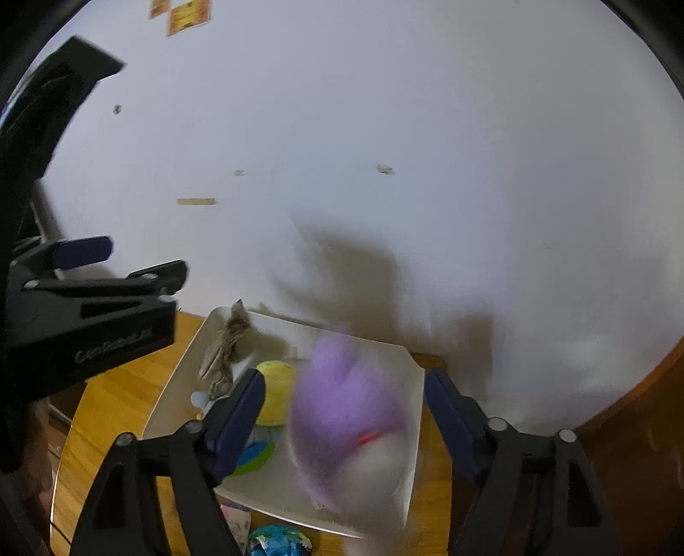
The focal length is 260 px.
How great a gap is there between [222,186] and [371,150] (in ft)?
0.56

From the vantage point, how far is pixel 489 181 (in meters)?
0.21

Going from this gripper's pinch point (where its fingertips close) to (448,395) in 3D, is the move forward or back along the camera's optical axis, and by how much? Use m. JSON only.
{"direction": "back", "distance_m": 0.039}

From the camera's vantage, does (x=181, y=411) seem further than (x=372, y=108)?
Yes

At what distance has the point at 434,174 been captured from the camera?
22.3 cm

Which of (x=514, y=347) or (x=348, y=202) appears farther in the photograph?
(x=514, y=347)

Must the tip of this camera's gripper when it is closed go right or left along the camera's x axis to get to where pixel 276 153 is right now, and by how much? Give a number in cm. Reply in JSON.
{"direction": "left", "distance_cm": 6.9}

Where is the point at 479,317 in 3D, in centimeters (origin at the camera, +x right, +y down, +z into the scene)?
(18.6, 3.0, 33.0)

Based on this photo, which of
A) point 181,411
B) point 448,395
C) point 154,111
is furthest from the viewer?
point 181,411

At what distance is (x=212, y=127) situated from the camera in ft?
0.69

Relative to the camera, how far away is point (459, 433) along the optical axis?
0.248 ft

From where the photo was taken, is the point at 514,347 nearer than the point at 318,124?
No

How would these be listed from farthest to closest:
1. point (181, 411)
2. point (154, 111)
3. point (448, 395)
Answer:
point (181, 411), point (154, 111), point (448, 395)

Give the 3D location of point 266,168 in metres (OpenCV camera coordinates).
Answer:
(-0.080, -0.131, 0.242)

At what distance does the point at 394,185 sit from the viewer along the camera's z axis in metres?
0.24

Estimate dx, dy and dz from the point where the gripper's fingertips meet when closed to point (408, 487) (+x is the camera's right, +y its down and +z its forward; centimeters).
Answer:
(6.6, 16.3, 8.8)

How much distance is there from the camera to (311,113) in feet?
0.65

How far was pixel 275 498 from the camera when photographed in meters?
0.24

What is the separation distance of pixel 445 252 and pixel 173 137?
1.121 ft

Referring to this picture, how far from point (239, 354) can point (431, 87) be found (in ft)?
1.32

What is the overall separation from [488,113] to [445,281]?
198 millimetres

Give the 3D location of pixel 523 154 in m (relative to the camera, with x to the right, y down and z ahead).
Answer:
(0.173, -0.136, 0.184)

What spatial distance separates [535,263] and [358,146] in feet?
0.80

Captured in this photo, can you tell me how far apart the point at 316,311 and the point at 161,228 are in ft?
0.86

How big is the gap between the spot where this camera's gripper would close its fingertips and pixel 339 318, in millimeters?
247

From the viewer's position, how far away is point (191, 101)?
186mm

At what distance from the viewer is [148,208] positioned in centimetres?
28.5
